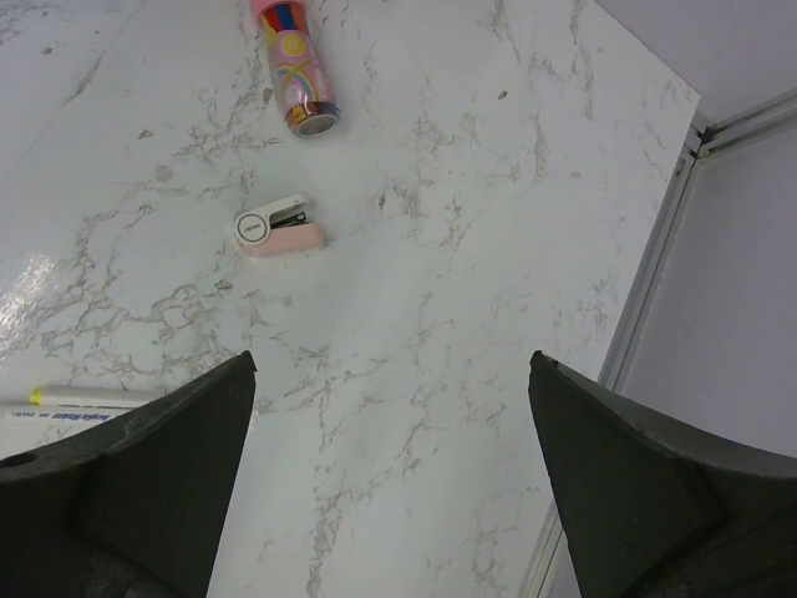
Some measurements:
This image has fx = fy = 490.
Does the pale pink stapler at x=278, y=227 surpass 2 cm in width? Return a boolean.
True

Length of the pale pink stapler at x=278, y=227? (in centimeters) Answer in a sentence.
It's 5.6 cm long.

